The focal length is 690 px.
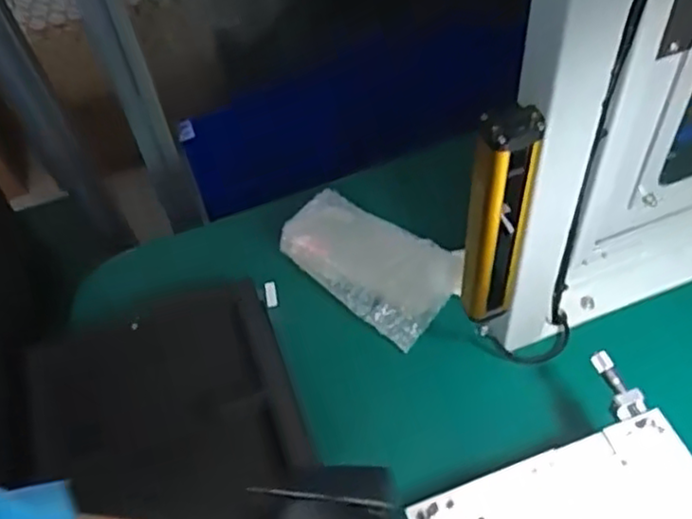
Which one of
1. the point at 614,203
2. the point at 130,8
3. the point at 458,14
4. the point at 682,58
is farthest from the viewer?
the point at 458,14

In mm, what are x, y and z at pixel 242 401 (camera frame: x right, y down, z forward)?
(-94, 128, 625)

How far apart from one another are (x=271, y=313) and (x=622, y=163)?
36.6cm

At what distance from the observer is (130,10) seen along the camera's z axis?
70.3 centimetres

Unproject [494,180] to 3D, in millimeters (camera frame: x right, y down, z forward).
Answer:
(89, -47, 414)

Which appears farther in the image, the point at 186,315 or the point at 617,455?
the point at 186,315

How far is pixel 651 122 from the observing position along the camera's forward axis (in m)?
0.51

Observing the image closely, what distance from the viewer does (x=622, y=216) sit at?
59.6 centimetres

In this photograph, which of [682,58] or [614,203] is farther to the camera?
[614,203]

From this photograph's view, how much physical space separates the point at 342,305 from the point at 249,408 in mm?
136

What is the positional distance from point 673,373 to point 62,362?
0.55 meters

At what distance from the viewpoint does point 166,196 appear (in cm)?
108.2

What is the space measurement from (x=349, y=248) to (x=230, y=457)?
0.766 feet

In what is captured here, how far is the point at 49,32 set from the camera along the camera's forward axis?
2.236ft

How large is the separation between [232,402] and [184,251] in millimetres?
192

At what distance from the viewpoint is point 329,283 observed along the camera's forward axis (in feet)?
2.27

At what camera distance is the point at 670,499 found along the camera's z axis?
0.46 meters

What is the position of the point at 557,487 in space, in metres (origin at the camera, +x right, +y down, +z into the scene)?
(0.145, 0.156, 0.472)

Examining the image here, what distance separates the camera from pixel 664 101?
19.67 inches

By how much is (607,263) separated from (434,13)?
2.318ft

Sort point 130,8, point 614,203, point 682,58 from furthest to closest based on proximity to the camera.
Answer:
1. point 130,8
2. point 614,203
3. point 682,58

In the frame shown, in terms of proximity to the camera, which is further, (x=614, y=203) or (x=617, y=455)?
(x=614, y=203)

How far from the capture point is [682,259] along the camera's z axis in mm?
687
